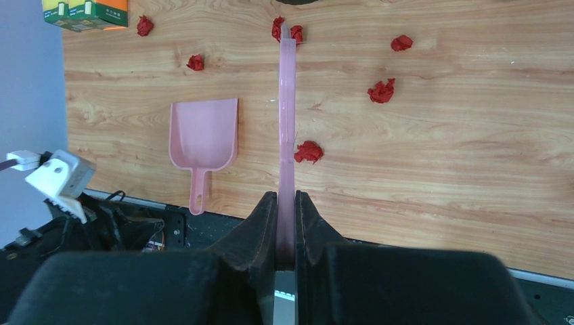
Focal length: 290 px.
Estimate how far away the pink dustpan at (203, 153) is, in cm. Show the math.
Actual span ≈ 20.0 cm
Edges: (202, 213), (204, 102)
Span in the image = sqrt((204 - 202)^2 + (213 - 102)^2) = 111 px
Distance = focal length * actual span / span in the image = 290 * 20.0 / 111 = 52.3 cm
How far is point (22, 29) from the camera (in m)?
0.618
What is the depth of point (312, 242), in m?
0.080
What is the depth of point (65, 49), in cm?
64.4
